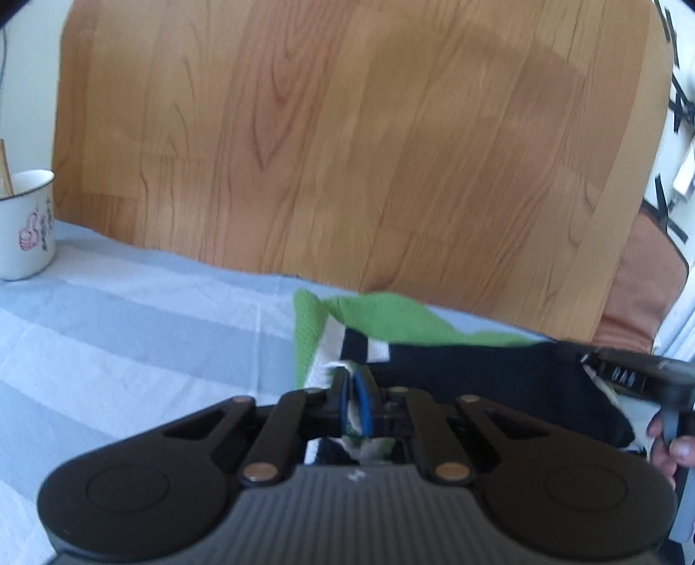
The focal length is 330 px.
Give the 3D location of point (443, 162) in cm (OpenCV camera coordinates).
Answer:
(9.3, -11.8, 29.3)

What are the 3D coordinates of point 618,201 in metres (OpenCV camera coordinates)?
(0.351, -0.113, 0.306)

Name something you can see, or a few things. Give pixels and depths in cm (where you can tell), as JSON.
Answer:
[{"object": "small knit garment", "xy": [479, 374]}, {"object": "blue-striped cloth", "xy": [130, 348], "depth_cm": 18.3}, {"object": "white enamel mug", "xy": [23, 226]}]

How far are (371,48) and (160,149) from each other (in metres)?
0.22

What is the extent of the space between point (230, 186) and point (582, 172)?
0.39m

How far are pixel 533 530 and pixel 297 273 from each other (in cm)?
30.9

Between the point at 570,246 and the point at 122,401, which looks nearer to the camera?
the point at 122,401

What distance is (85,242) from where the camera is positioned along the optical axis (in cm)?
26.5

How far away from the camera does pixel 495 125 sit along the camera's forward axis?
0.27 metres

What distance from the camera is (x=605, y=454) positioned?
0.164 feet

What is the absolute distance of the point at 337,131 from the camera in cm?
27.5

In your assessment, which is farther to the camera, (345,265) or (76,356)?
(345,265)

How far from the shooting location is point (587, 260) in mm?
344

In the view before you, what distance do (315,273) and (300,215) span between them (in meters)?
0.06

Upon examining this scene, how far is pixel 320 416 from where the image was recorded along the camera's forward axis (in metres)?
0.09

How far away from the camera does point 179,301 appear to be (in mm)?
243

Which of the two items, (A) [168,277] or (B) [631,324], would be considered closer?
(A) [168,277]

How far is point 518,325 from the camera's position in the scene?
386 mm
